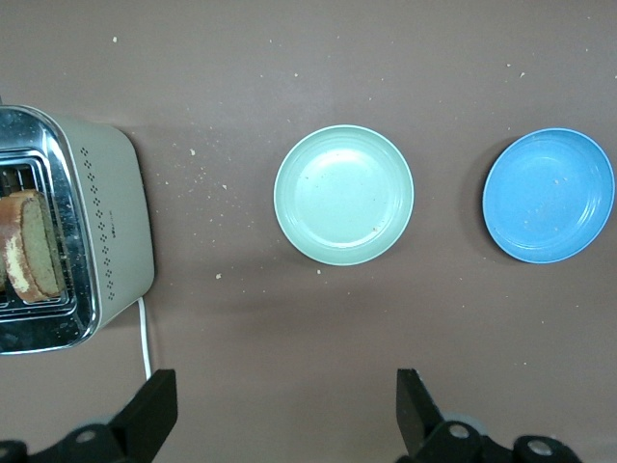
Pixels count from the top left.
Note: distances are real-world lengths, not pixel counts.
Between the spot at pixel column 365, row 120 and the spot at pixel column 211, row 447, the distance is 58 cm.
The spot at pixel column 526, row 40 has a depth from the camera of 53 cm.
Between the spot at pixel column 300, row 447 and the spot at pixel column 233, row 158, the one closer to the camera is the spot at pixel column 233, row 158.
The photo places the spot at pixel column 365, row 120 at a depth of 54 cm.
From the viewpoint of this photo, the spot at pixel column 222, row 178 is 54 cm away.
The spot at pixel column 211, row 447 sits 62 cm from the camera.
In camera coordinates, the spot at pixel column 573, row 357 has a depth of 61 cm.
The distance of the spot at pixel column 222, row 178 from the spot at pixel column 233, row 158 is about 3 cm.
